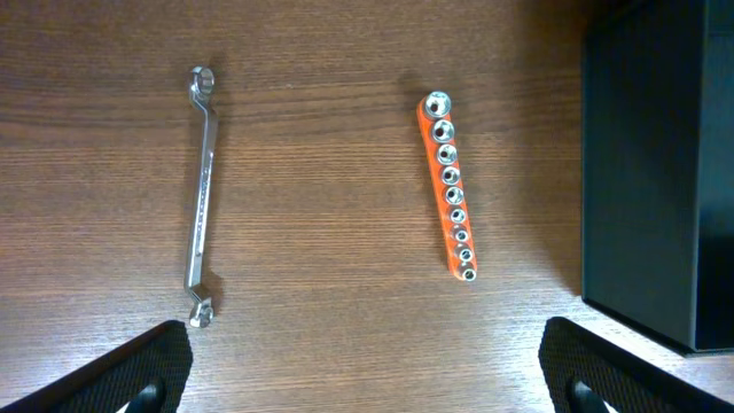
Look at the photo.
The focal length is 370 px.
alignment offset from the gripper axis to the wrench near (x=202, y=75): left: 0.100 m, up: 0.045 m
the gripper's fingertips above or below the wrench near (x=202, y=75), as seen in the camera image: below
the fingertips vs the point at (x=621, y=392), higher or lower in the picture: higher
